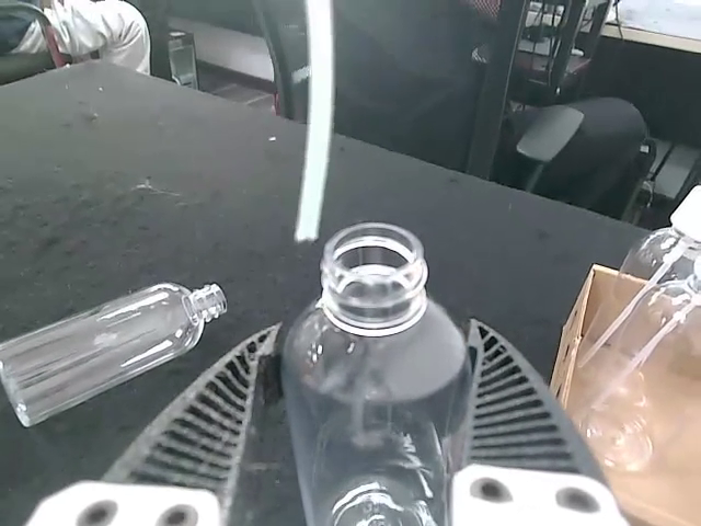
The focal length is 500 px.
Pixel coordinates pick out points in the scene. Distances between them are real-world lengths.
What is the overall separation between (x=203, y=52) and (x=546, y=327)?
212.2 cm

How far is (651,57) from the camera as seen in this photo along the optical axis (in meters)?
1.28

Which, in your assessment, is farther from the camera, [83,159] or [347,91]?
[347,91]

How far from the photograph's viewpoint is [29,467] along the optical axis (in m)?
0.24

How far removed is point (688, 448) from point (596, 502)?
23.0 cm

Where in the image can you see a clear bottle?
(372,362)

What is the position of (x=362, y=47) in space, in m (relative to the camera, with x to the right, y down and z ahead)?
(0.028, -0.323, 0.772)

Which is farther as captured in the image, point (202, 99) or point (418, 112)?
point (418, 112)

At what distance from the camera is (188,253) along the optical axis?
1.176 ft

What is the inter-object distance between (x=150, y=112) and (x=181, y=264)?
28.8cm

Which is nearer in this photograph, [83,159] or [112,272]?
[112,272]

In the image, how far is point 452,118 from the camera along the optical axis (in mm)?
814

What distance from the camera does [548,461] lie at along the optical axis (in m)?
0.08

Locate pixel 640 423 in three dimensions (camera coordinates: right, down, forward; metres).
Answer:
(0.155, 0.088, 0.261)

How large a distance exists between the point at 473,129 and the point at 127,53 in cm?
106.2

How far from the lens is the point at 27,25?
4.074ft

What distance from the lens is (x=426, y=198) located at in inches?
17.18

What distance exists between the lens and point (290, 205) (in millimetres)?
421
